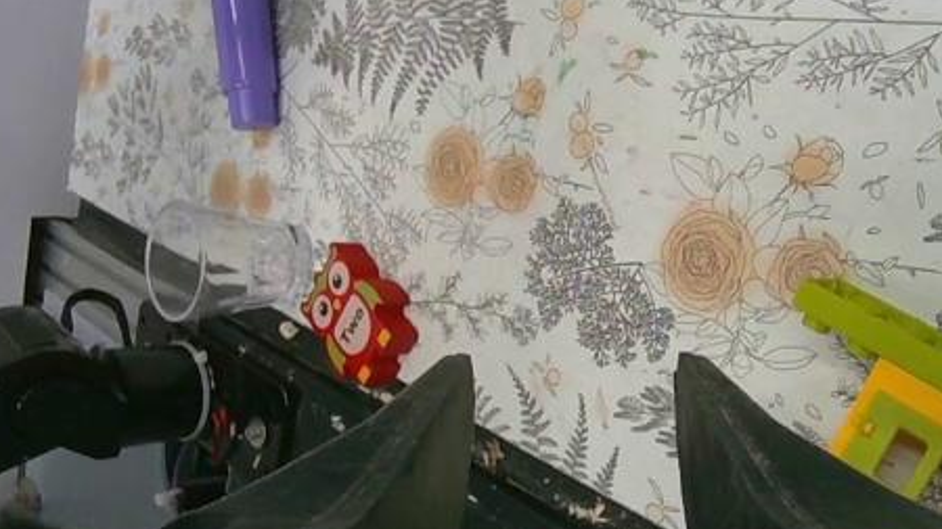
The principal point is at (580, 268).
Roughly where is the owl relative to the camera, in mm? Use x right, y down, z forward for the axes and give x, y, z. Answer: (-115, 19, 420)
